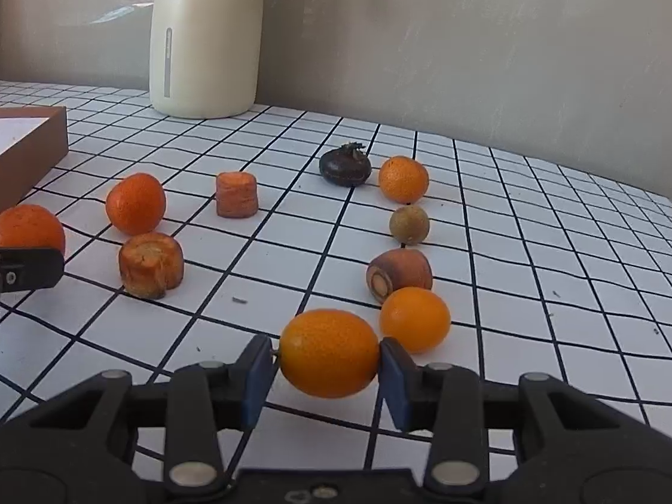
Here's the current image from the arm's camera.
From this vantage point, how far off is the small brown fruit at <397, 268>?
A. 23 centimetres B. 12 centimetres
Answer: A
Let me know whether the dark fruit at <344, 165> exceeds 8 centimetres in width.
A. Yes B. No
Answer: B
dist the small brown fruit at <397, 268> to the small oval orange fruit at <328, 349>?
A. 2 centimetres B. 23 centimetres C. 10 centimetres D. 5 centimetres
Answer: C
